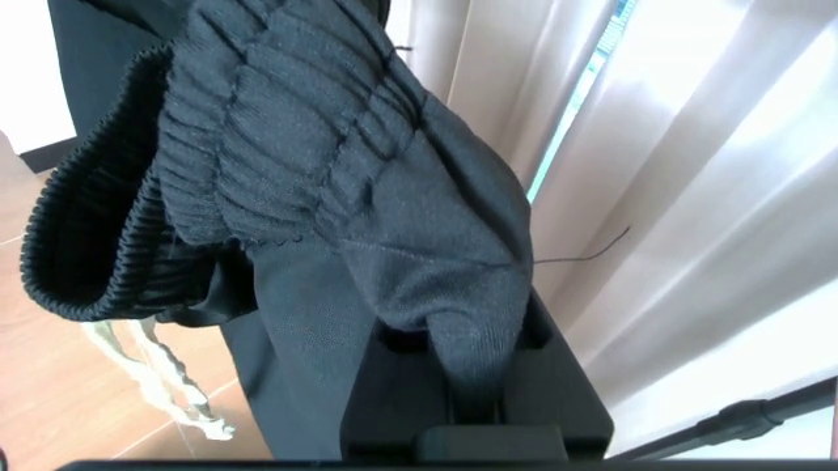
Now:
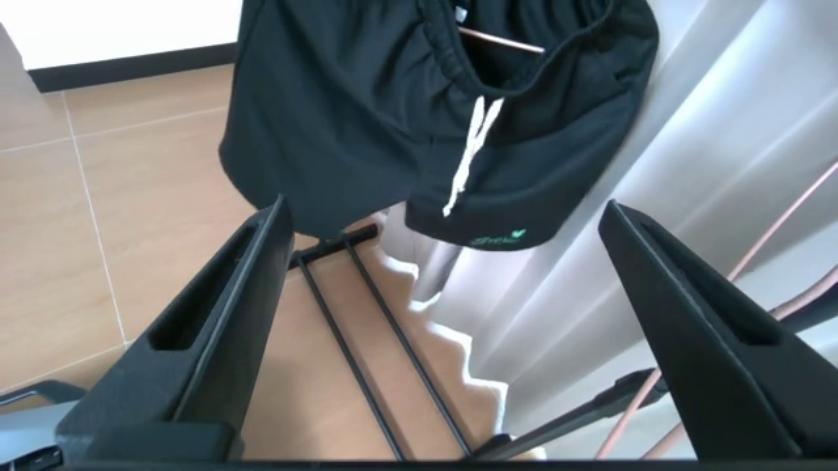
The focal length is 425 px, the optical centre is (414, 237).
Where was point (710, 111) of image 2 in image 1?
[755, 137]
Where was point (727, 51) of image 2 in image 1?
[770, 83]
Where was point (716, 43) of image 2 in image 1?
[757, 75]
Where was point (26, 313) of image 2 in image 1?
[64, 407]
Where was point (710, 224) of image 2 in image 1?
[760, 236]
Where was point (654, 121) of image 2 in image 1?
[695, 148]
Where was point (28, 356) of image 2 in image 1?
[74, 452]
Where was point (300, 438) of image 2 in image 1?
out of view
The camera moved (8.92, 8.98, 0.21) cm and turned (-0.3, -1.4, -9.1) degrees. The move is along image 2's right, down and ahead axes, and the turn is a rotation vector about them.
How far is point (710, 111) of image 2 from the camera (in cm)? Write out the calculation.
Same point in image 1: (755, 137)
Lens distortion: small
Corrected for the turn = (755, 137) rotated by (0.3, 1.4, 9.1) degrees = (785, 190)
Parallax in y = 190 - 111 = 79 px
Pixels from centre = 190 - 237 = -47 px
Depth = (focal length * move down - pixels from centre * move ahead) / parallax = (425 * 8.98 - (-47) * 0.21) / 79 = (3816.5 - (-9.87)) / 79 = 3826.37 / 79 = 48.4 cm
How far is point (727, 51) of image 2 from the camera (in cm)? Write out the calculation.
Same point in image 1: (770, 83)
Lens distortion: too large to triangulate
Depth ≈ 43.4 cm
